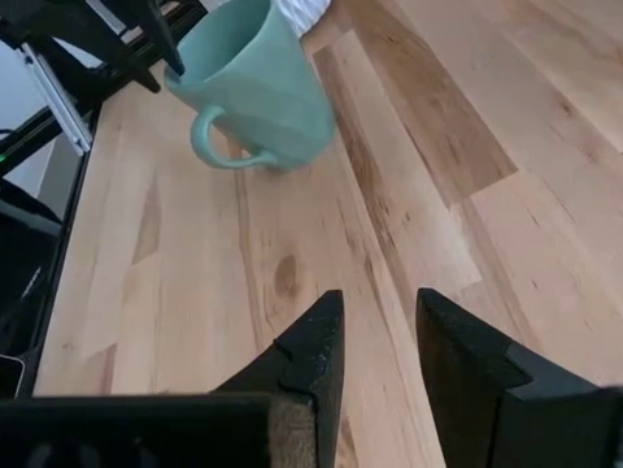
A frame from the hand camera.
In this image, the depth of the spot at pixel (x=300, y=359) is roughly 7 centimetres.
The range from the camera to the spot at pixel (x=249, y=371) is 7 centimetres.
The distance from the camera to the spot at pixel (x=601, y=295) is 17 centimetres.
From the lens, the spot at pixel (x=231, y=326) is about 28 centimetres away.
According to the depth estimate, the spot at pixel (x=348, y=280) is 25 centimetres from the camera.
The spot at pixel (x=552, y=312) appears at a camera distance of 18 centimetres.
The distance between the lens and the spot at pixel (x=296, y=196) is 31 centimetres.
